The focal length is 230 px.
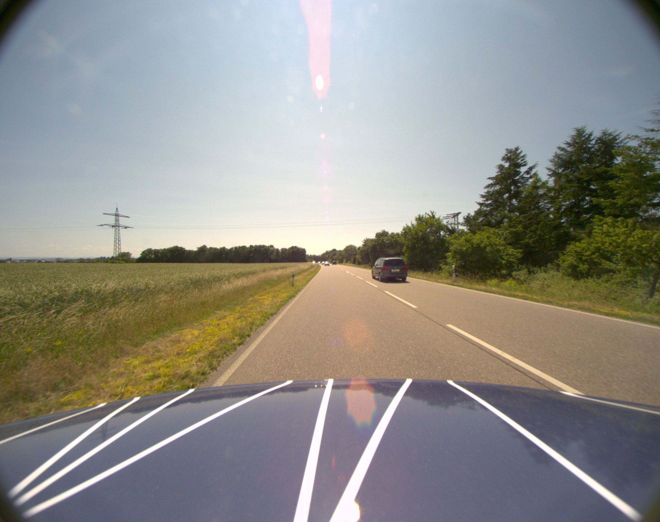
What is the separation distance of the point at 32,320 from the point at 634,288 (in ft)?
71.2

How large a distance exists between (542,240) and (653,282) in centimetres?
1320

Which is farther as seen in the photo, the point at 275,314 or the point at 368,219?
the point at 368,219

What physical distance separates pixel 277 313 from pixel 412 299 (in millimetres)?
5460

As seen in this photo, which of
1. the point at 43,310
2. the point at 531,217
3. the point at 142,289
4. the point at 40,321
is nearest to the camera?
the point at 40,321

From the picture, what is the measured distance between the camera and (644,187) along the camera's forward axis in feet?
45.8

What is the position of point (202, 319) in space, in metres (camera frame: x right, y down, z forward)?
(-4.08, 1.77, 7.32)

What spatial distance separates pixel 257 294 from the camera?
1238 cm

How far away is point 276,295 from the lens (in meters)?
11.7

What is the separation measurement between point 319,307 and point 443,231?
2395cm

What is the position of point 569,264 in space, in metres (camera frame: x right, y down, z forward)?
(15.16, 0.05, 14.73)

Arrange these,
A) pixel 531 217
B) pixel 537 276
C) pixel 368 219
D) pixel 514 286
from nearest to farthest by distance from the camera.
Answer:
pixel 514 286
pixel 537 276
pixel 531 217
pixel 368 219

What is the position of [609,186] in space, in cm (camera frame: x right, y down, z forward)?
(1930, -535, 1607)

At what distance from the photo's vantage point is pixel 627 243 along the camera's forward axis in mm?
8430

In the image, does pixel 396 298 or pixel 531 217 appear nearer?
pixel 396 298

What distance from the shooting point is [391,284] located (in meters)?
13.9

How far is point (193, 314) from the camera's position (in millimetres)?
7751

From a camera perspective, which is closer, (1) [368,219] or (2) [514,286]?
(2) [514,286]

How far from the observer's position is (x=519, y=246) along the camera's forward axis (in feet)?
77.7

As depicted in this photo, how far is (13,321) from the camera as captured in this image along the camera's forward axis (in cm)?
505

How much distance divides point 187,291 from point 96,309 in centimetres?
486

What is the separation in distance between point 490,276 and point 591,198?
386 inches

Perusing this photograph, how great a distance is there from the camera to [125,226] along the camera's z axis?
56.8 m
